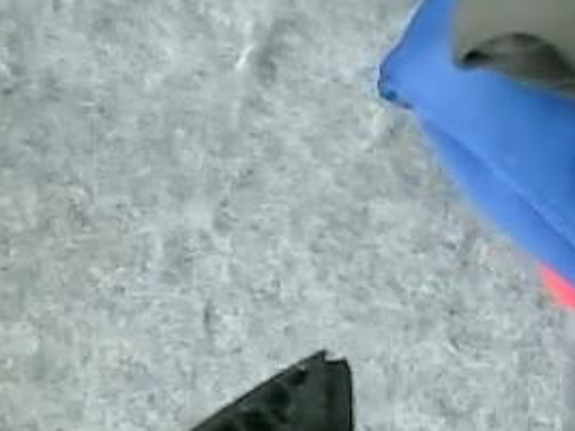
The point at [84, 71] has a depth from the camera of 257 mm.
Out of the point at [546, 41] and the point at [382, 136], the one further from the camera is the point at [382, 136].
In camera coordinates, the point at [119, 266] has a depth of 266 mm.
